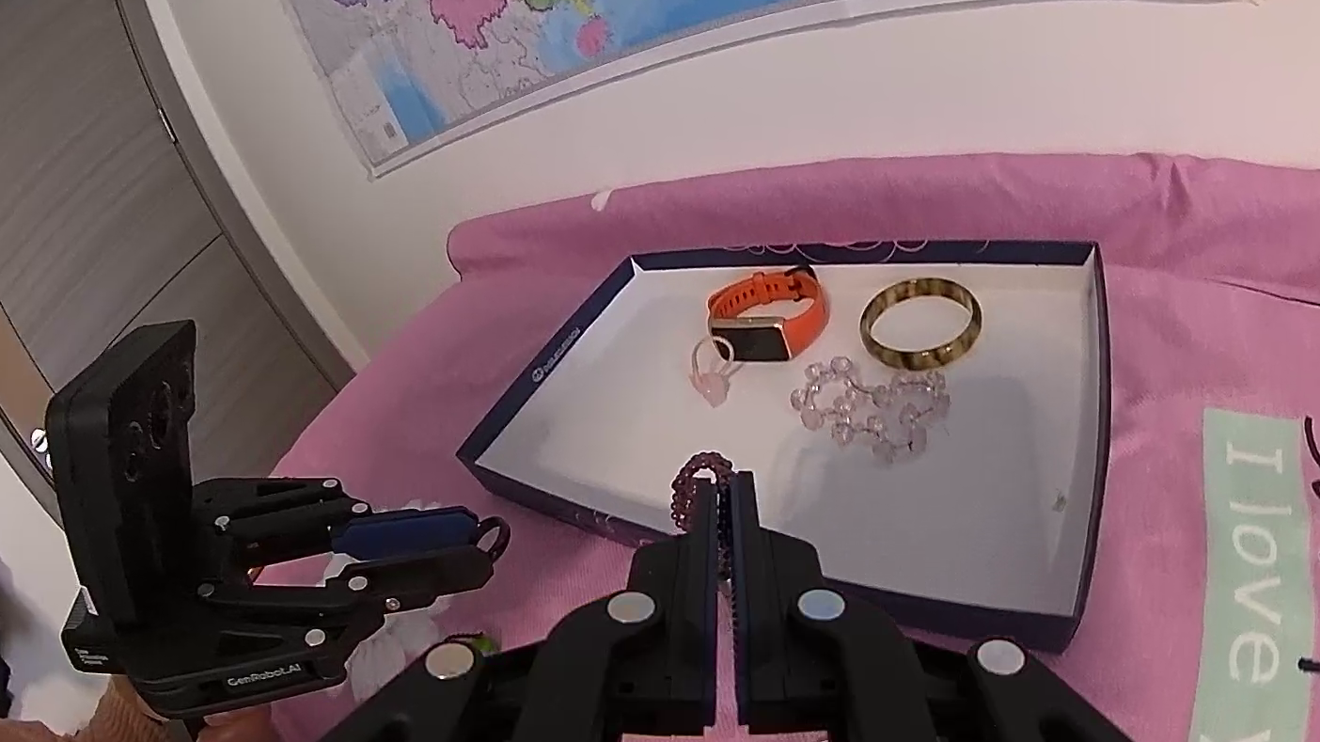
how wide the orange watch seen at (x=759, y=340) is (millimeters)? Tell me briefly.
Answer:
Approximately 63 millimeters.
Say the depth of the orange watch seen at (x=759, y=340). (Unit: millimeters) Answer in a sentence.
Answer:
The orange watch seen at (x=759, y=340) sits about 292 millimeters away.
